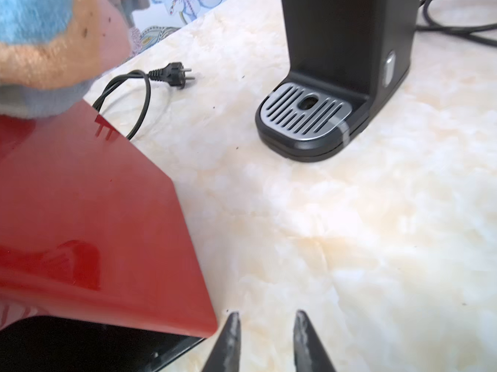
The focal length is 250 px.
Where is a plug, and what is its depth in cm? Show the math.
Pixel: (171, 74)
Edge pixels: (158, 69), (193, 79)
Size in the image = √((193 - 158)² + (79 - 69)²) = 36 px
Actual size ≈ 5.9 cm
Depth = focal length · actual size / size in the image = 250 · 5.9 / 36 = 41.0 cm
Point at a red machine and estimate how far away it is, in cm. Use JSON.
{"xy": [65, 300], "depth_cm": 9.5}
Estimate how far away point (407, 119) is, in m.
0.26
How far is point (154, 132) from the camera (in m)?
0.38
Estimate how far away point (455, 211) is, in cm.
20.0
